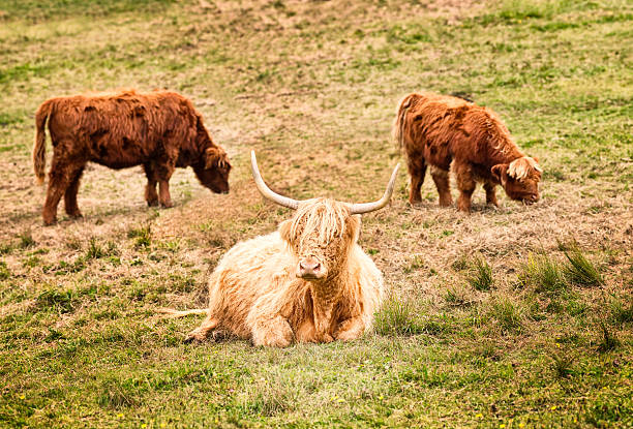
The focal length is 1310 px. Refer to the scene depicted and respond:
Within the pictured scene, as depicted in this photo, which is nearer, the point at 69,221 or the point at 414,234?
the point at 414,234

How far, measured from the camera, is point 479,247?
1439 cm

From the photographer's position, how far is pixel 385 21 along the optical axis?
45750 millimetres

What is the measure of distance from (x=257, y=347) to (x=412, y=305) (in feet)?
4.94

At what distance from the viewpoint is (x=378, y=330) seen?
10.5m

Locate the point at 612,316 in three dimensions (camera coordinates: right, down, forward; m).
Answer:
(2.20, 0.76, 9.70)

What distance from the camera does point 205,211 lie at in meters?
20.9

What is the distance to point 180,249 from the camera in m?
16.8

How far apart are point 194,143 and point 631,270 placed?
539 inches

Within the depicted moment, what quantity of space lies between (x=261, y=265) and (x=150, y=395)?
3.55 m

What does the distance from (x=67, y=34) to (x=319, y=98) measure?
16.2 m

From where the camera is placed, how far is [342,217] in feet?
33.9

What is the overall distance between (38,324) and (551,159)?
39.5ft

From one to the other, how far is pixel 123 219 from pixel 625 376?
45.8ft

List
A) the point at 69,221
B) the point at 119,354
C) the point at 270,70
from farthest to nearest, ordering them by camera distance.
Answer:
the point at 270,70, the point at 69,221, the point at 119,354

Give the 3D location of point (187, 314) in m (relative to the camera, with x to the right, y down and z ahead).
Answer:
(-1.26, 0.98, 12.77)

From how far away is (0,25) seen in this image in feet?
165

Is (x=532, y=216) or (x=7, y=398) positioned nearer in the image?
(x=7, y=398)

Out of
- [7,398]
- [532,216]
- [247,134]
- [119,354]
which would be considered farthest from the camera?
[247,134]

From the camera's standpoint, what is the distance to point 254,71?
1586 inches

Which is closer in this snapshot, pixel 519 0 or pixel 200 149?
pixel 200 149

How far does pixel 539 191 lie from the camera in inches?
754

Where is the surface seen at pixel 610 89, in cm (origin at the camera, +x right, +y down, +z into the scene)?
(669, -284, 2969)
